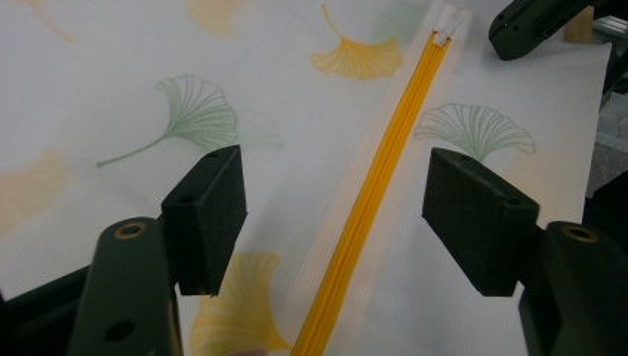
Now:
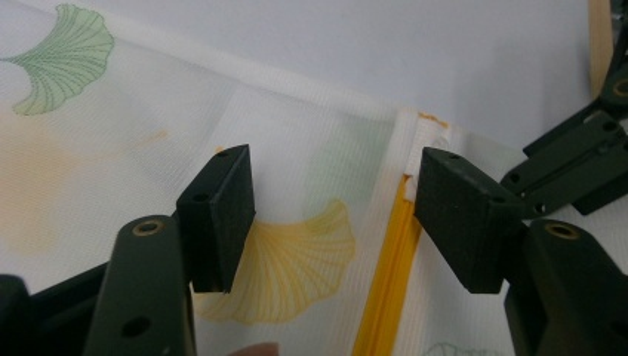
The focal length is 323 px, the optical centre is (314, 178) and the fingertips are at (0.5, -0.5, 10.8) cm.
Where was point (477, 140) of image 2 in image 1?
[480, 20]
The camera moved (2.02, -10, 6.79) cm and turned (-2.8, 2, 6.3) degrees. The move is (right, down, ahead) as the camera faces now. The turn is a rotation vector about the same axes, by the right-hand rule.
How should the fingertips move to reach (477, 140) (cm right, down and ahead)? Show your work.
Same point in image 1: (480, 20)
Lens distortion: small
With the camera's turn undone = (480, 20) rotated by (2.8, -2, -6.3) degrees = (451, -14)
Disparity in y = -14 − 140 = -154 px
Pixels from centre = -14 − 178 = -192 px
Depth = (focal length × move down − pixels from centre × move ahead) / disparity = (323 × (-10) − (-192) × 6.79) / (-154) = (-3230 − (-1303.68)) / (-154) = -1926.32 / (-154) = 12.5 cm
Right of the camera = (x − centre x) × depth / focal length = (477 − 314) × 12.5 / 323 = 6.3 cm
Down from the camera = (y − centre y) × depth / focal length = (140 − 178) × 12.5 / 323 = -1.5 cm
From the fingertips = (right, down, depth) − fingertips = (6.3, -1.5, 12.5) − (0.5, -0.5, 10.8) = (5.8, -1.0, 1.7) cm
Between the fingers? no
